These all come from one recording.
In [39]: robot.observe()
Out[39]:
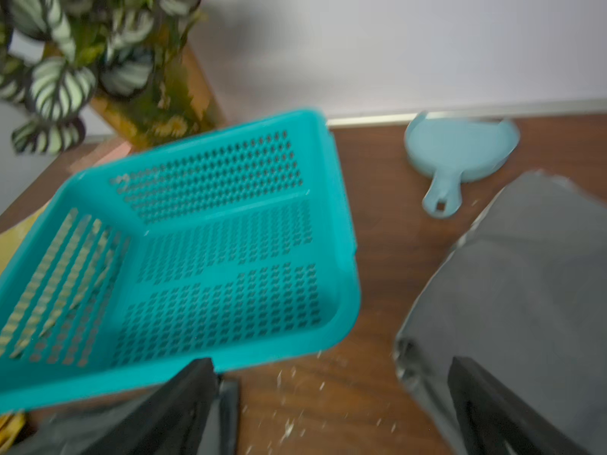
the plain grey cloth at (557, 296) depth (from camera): 22.2 cm
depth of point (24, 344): 26.8 cm
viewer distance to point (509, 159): 34.3 cm
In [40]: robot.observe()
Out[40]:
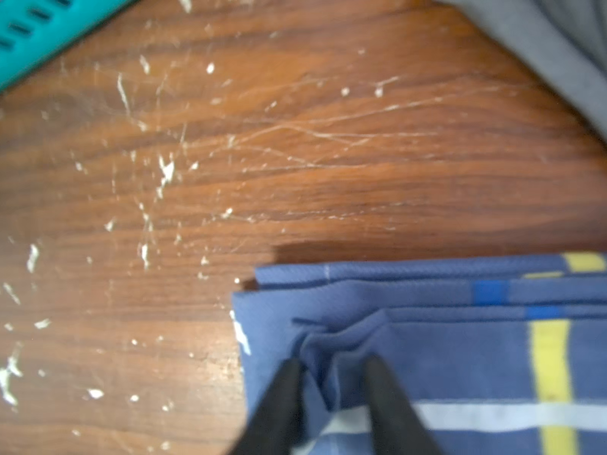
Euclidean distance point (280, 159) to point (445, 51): 7.3 cm
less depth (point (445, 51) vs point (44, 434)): point (445, 51)
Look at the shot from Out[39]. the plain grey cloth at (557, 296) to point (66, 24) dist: 49.0 cm
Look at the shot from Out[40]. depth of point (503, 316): 8.4 cm
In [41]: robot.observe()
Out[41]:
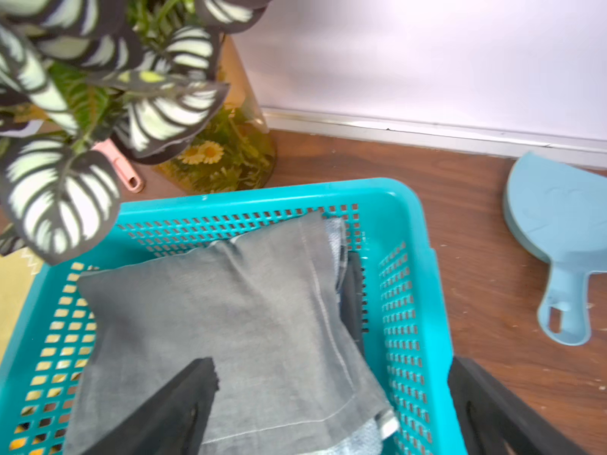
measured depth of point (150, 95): 12.1 cm
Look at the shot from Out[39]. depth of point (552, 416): 18.3 cm
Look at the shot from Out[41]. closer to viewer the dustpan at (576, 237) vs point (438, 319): point (438, 319)
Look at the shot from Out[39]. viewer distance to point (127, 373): 18.5 cm
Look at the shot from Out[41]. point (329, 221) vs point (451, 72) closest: point (329, 221)
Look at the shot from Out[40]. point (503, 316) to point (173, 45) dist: 17.0 cm
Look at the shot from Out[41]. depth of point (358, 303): 28.1 cm
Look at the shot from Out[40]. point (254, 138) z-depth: 11.2 cm
